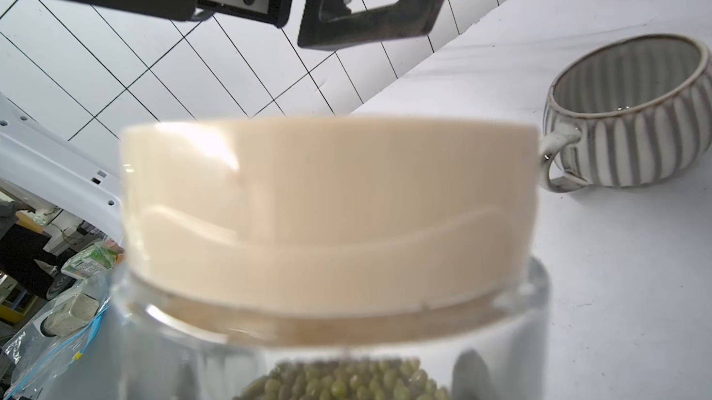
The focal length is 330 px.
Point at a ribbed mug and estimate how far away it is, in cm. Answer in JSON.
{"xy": [636, 112], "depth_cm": 21.2}
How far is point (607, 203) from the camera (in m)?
0.26
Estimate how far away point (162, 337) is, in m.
0.06
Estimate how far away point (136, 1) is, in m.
0.12
